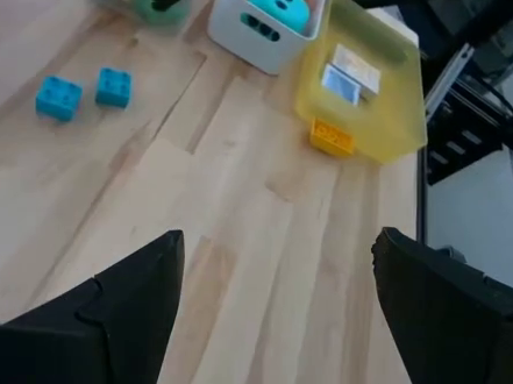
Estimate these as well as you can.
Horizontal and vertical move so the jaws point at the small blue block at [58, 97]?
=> Adjust 0.184m left and 0.007m up.
